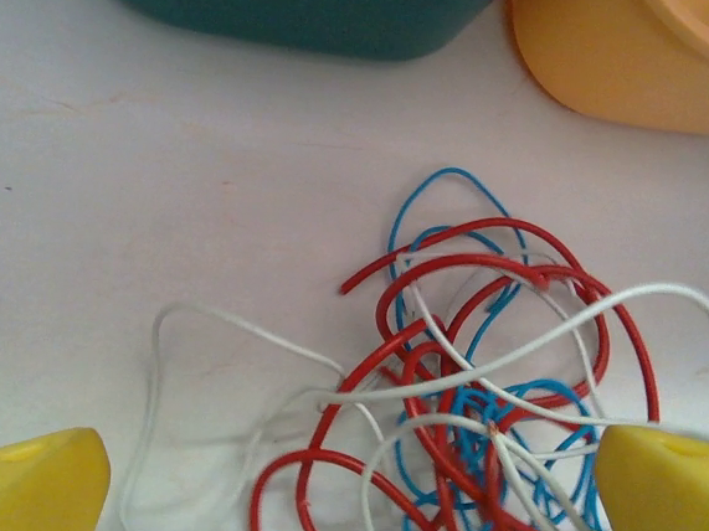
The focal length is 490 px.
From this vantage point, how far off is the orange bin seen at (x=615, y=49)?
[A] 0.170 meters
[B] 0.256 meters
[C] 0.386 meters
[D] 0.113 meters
[A] 0.170 meters
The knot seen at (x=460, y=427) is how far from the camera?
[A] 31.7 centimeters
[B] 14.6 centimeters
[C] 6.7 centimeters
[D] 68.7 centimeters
[B] 14.6 centimeters
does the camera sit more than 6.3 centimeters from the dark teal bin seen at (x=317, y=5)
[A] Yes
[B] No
[A] Yes
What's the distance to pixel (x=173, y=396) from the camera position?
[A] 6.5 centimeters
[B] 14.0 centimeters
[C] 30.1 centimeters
[B] 14.0 centimeters
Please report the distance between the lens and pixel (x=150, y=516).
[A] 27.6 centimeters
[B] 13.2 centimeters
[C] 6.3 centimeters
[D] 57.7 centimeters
[B] 13.2 centimeters
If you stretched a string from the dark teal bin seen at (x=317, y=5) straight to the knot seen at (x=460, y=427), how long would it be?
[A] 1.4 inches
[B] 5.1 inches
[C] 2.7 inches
[B] 5.1 inches
